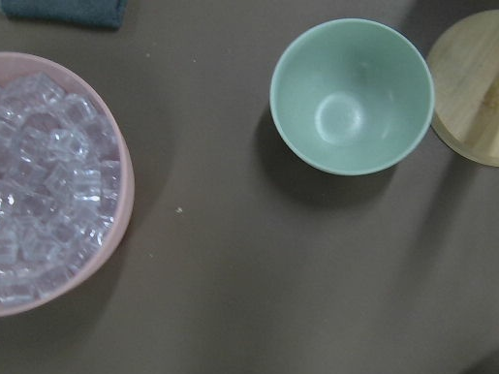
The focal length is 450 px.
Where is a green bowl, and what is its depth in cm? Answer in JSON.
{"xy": [353, 86], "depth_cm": 41.3}
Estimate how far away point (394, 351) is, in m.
0.40
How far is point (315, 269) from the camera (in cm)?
40.8
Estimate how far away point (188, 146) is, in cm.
42.3
